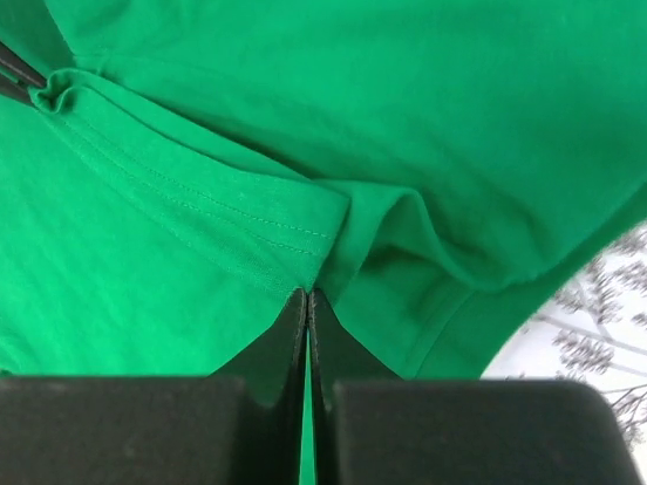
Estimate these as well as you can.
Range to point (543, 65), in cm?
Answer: approximately 14.1 centimeters
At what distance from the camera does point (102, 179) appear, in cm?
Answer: approximately 23.1 centimeters
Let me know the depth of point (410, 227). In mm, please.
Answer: approximately 164 millimeters
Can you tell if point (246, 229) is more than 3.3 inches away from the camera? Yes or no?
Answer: yes
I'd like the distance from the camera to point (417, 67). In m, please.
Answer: approximately 0.155 meters
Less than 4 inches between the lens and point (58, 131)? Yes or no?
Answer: no
